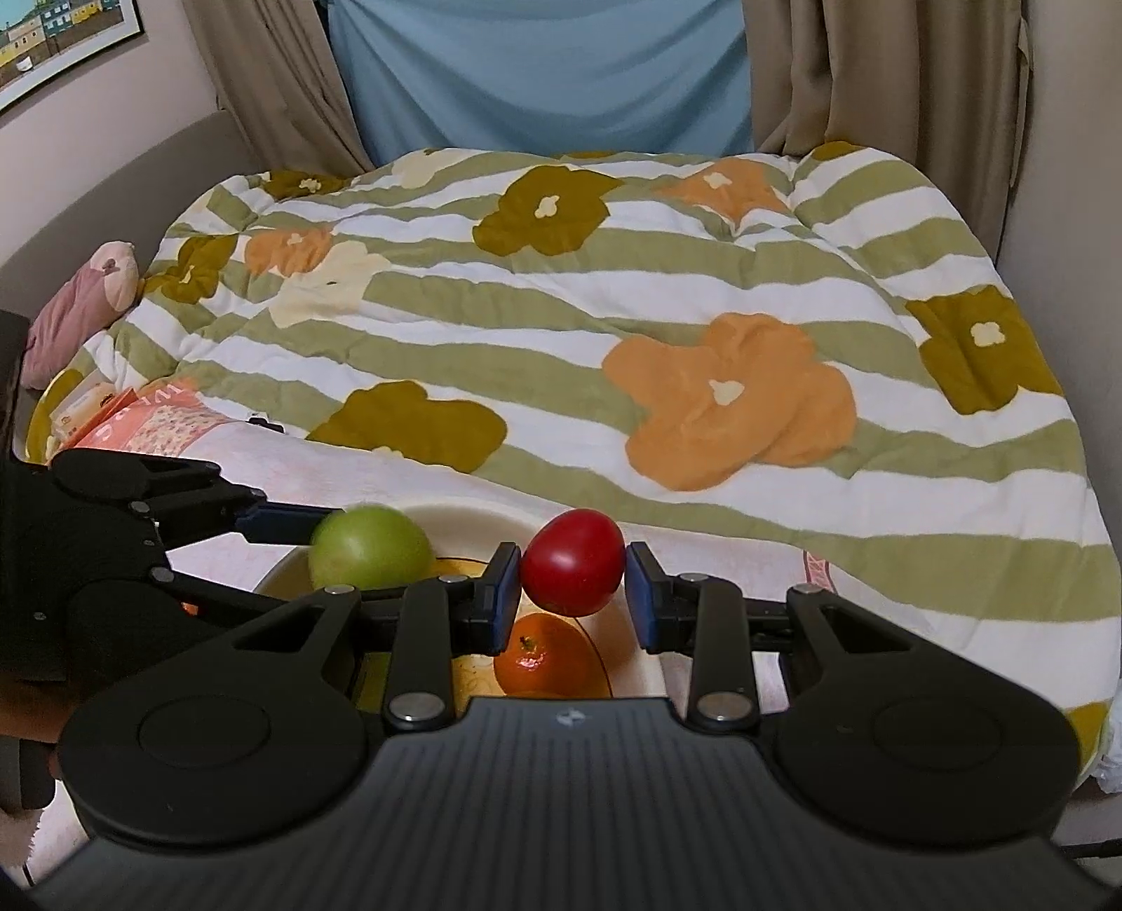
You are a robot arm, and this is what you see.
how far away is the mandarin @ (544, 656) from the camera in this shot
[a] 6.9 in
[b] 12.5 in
a
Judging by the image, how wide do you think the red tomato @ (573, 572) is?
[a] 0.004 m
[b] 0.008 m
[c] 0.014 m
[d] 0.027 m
d
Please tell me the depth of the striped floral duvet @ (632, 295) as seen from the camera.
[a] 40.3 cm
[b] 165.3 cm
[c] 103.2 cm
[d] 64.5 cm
d
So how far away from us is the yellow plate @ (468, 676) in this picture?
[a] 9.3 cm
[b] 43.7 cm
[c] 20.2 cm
c
